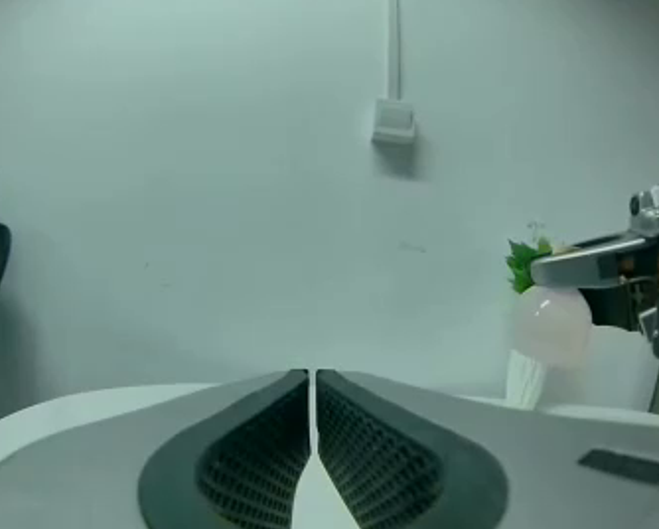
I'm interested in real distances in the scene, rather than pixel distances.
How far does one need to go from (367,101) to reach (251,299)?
513 millimetres

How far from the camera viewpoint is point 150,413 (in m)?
0.08

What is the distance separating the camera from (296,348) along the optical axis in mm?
636

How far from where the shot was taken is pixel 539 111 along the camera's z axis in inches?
24.65

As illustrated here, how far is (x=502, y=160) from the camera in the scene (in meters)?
0.63

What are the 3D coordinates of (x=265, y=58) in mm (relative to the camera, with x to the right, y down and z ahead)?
(-148, -490, 594)

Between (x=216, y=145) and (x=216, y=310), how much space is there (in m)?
0.37

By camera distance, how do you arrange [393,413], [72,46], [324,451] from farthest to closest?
[72,46] > [324,451] > [393,413]

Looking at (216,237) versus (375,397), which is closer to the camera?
(375,397)

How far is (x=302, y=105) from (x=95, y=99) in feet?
1.89

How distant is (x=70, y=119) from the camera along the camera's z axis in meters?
0.58

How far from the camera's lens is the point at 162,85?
58.9cm

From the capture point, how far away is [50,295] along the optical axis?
2.002ft

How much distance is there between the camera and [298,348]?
63.6 centimetres

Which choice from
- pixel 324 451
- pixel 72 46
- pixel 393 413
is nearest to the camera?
pixel 393 413

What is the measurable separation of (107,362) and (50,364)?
22.0 cm

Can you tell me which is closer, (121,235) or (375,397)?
(375,397)

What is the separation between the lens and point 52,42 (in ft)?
1.83

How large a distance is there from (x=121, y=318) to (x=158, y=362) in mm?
140

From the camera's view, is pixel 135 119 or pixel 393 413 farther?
pixel 135 119

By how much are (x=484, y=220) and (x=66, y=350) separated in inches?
43.41

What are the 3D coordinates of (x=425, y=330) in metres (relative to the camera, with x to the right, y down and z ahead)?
(0.210, 0.147, 0.644)

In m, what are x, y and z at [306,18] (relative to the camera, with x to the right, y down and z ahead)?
(-0.047, -0.608, 0.590)
